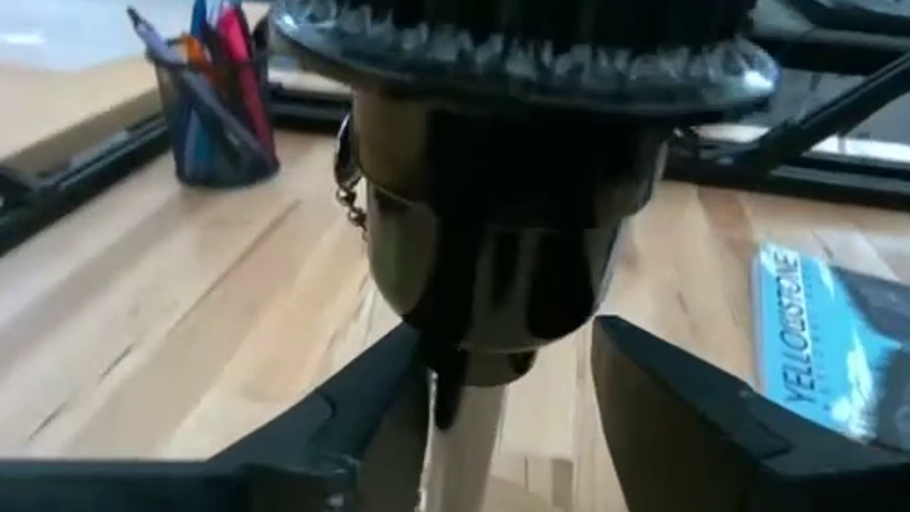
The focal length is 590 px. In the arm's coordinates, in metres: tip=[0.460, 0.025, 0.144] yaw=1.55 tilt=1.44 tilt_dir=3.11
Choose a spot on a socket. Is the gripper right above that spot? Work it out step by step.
Socket: at (507, 127)
Spot straight below the gripper: below the picture
Offset right in the picture ≈ -0.009 m
Offset up in the picture ≈ -0.023 m (as if seen from straight overhead; perspective puts the point's pixel above the landing spot)
Picture right, in the arm's axes = (cos(yaw), sin(yaw)) = (cos(1.55), sin(1.55)) = (0.021, 1.000)
Picture up, in the arm's axes = (-sin(yaw), cos(yaw)) = (-1.000, 0.021)
Move = offset right * picture right + offset up * picture up = -0.009 * (0.021, 1.000) + (-0.023) * (-1.000, 0.021) = (0.023, -0.009) m
Goal = tip + move = (0.460, 0.025) + (0.023, -0.009) = (0.483, 0.016) m
Length of the move = sqrt(0.023^2 + (-0.009)^2) = 0.025 m
Lined up (within 0.02 m)? 0.025 >= 0.02, so no
